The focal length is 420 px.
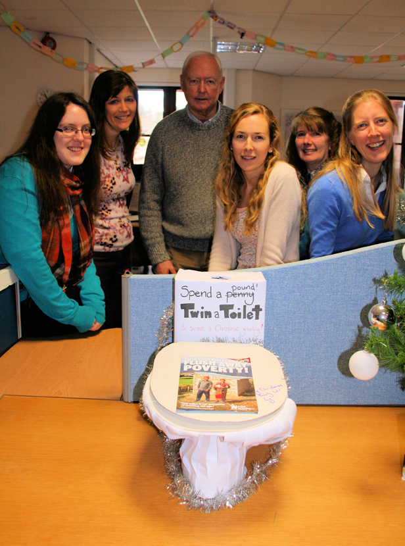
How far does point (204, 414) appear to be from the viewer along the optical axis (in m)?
0.69

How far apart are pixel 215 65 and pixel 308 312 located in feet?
4.68

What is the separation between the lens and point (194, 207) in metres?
1.95

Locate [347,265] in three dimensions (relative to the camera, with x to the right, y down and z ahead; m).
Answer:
(0.35, -0.02, 1.03)

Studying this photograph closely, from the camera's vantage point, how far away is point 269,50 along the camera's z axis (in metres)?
5.88

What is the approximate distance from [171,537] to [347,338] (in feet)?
2.01

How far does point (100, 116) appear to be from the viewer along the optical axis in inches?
77.6

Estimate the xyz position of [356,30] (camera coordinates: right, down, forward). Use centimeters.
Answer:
(179, -282, 494)

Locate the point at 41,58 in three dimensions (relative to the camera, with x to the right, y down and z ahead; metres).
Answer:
(-2.03, -2.70, 5.36)

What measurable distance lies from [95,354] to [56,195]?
1.77 feet

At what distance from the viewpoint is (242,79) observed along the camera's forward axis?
7.15 metres

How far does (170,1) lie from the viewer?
414cm

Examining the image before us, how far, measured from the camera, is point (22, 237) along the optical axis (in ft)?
4.35

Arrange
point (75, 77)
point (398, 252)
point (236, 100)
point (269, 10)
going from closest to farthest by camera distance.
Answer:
point (398, 252) → point (269, 10) → point (75, 77) → point (236, 100)

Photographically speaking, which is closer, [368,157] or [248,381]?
[248,381]

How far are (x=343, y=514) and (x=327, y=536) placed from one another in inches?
2.6

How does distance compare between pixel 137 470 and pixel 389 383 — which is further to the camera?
pixel 389 383

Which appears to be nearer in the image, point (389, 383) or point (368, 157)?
point (389, 383)

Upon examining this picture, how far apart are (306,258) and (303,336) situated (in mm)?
801

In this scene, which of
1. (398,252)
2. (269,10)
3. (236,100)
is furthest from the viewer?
(236,100)

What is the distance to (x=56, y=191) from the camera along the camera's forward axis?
4.66 feet

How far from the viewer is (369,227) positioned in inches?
54.8

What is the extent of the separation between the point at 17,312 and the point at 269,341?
0.84 metres
